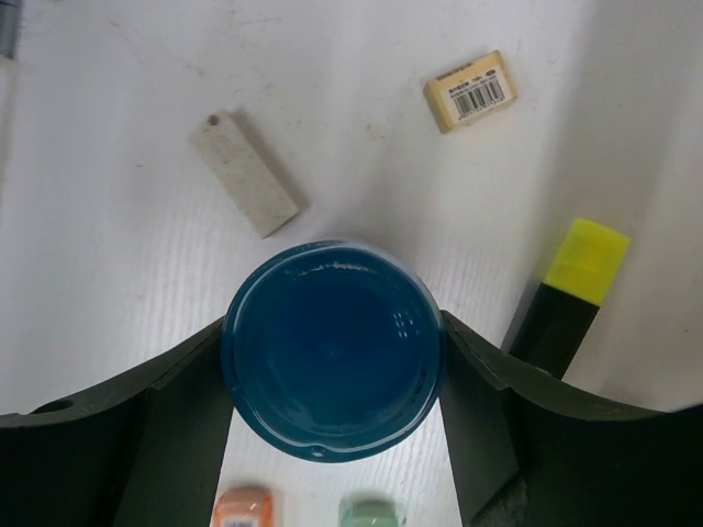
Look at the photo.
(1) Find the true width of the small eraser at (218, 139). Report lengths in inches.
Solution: It's about 0.8 in across.
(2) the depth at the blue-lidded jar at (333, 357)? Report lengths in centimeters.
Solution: Around 12.1 cm.
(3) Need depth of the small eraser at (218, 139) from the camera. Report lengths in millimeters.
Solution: It's roughly 182 mm from the lens.
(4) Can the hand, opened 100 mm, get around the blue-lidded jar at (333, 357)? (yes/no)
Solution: yes
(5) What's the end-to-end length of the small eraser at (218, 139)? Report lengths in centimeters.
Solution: It's 5.4 cm long.
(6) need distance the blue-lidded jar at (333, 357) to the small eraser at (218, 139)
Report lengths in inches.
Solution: Around 4.4 in, point to point.
